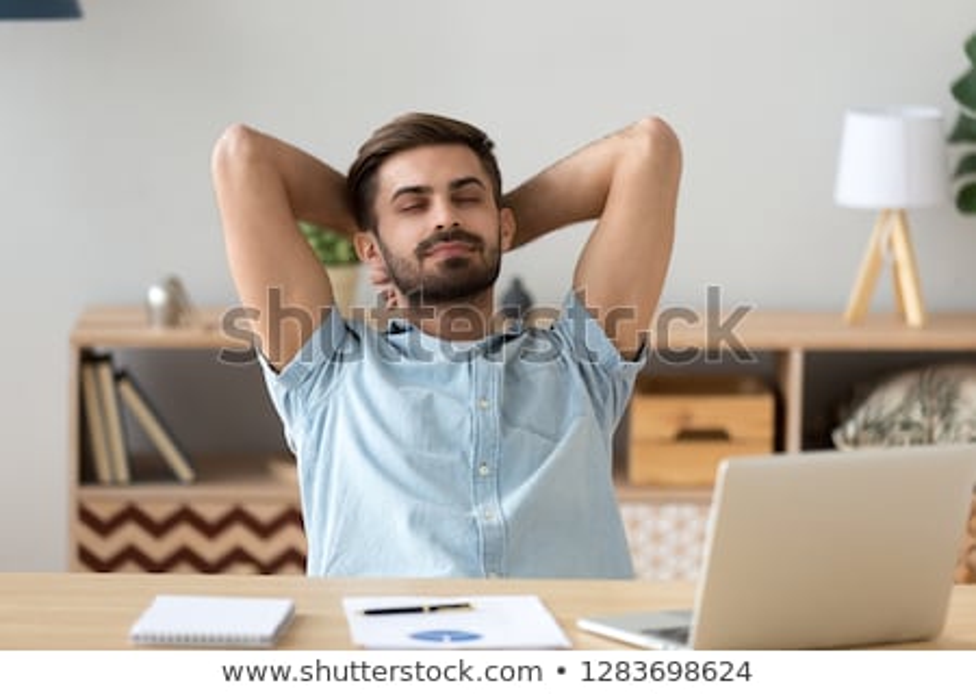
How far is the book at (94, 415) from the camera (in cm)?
663.8
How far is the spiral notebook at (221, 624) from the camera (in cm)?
307.1
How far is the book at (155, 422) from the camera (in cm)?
672.5
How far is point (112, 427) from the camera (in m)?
6.642
